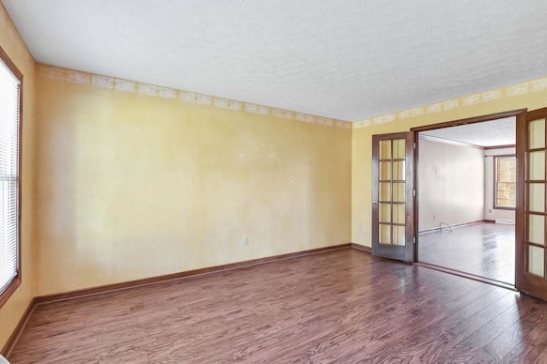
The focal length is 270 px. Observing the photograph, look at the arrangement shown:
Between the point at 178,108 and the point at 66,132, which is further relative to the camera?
the point at 178,108

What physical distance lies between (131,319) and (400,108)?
461 centimetres

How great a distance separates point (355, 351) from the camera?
2.07m

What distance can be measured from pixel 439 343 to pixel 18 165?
3.80 metres

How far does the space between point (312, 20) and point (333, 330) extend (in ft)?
8.40

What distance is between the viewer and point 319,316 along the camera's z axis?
2616 mm

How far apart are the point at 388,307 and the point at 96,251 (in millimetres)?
3267

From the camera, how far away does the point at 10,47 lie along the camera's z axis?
209 centimetres

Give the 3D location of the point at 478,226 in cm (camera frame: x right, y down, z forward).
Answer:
(608, 132, 795)

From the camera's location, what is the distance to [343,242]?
5315 mm

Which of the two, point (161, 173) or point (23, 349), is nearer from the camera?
point (23, 349)

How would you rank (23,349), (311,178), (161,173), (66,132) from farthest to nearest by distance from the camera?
(311,178) → (161,173) → (66,132) → (23,349)

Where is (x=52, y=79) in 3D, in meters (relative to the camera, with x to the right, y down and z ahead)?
(-2.36, -1.10, 2.87)

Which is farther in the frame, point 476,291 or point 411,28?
point 476,291

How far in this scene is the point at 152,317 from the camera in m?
2.61

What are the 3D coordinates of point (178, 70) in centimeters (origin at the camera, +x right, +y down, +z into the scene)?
(-105, -123, 297)

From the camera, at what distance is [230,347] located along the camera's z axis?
214 centimetres

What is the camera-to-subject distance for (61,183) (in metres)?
2.91

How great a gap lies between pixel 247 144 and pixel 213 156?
59cm

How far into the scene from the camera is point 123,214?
10.6ft

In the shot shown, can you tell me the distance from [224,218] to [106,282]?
5.24 ft

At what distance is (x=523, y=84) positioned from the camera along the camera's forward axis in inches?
126

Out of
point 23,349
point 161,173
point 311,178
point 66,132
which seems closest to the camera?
point 23,349
